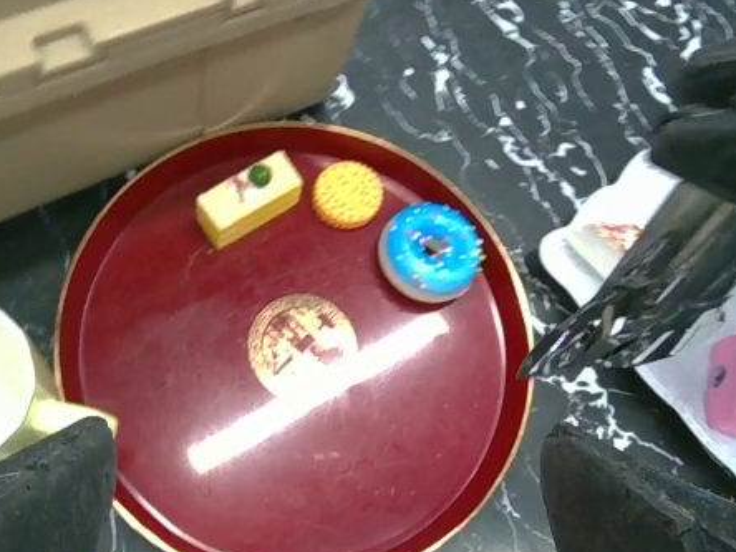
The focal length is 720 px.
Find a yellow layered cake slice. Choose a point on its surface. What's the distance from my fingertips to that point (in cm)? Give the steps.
Where the fingertips would meet: pixel (325, 429), depth ≈ 14.9 cm
Yellow layered cake slice: pixel (259, 191), depth ≈ 45.6 cm
Forward = object depth - fingertip depth = 45.6 - 14.9 = 30.7 cm
Right of the fingertips ≈ -4.7 cm
Down from the fingertips ≈ -11.4 cm
Distance = sqrt(forward^2 + right^2 + down^2) = sqrt(30.7^2 + (-4.7)^2 + (-11.4)^2) = 33.1 cm
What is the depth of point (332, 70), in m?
0.478
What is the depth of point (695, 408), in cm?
50.1
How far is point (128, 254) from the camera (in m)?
0.468
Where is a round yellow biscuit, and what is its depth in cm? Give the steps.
Pixel: (347, 196)
Edge pixels: (313, 190), (382, 200)
Span in pixels = sqrt((382 - 313)^2 + (200 - 190)^2) = 70 px
Physical span ≈ 4.8 cm
Depth = focal length * physical span / span in pixels = 720 * 4.8 / 70 = 49.4 cm
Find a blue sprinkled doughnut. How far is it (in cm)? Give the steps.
Pixel: (430, 241)
Edge pixels: (387, 223), (471, 279)
Span in pixels = sqrt((471 - 387)^2 + (279 - 223)^2) = 101 px
Physical span ≈ 6.7 cm
Depth = focal length * physical span / span in pixels = 720 * 6.7 / 101 = 47.8 cm
